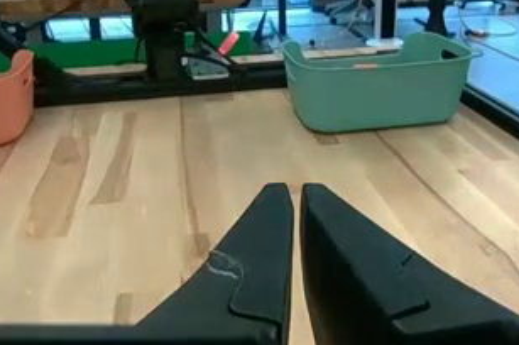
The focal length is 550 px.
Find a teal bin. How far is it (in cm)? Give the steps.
Position in the image: (381, 90)
Edges: (289, 89), (468, 76)
Size in the image = √((468 - 289)² + (89 - 76)²) = 179 px
Physical size ≈ 19.5 cm
Depth = focal length × physical size / size in the image = 550 × 19.5 / 179 = 59.9 cm
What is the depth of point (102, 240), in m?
0.429
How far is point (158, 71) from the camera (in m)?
0.754
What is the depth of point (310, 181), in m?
0.510
